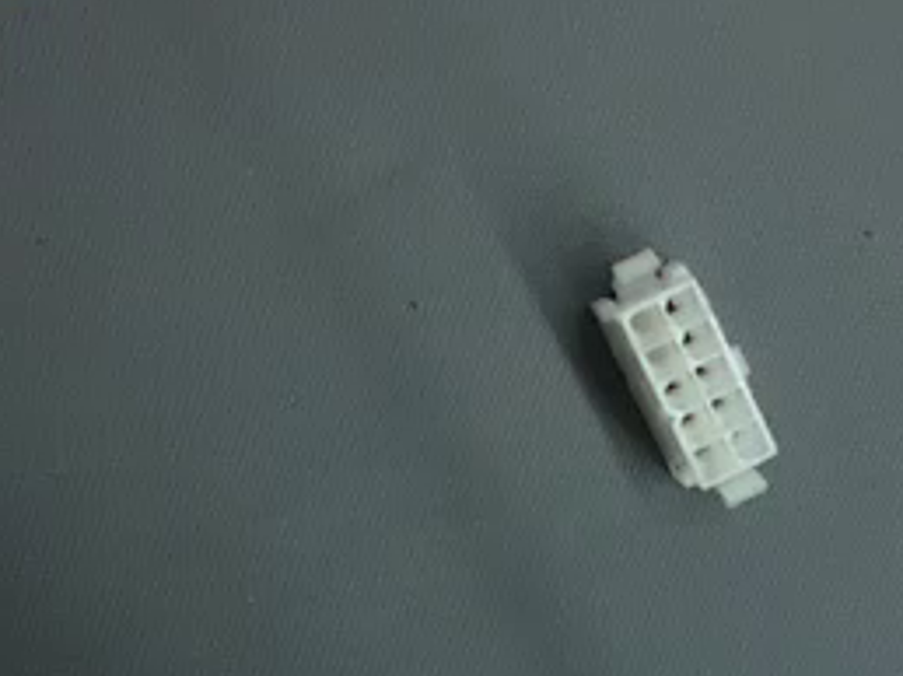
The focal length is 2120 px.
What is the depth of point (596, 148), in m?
0.255
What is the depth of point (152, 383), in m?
0.255
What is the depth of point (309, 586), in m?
0.259
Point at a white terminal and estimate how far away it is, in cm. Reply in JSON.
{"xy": [687, 369], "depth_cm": 24.7}
